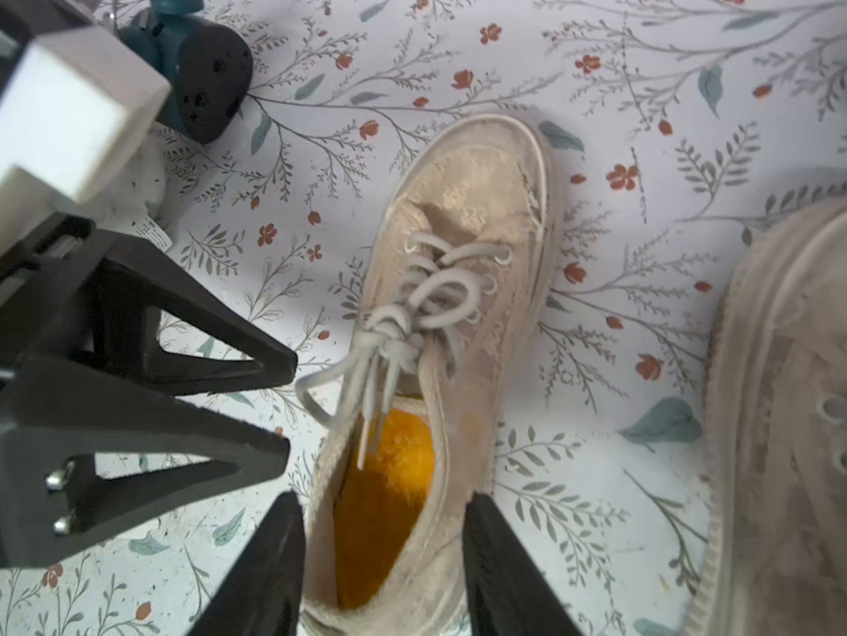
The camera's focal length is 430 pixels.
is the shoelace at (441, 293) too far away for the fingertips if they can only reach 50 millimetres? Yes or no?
yes
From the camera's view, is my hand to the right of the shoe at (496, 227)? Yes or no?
no
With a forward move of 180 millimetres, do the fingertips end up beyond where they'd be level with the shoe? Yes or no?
yes
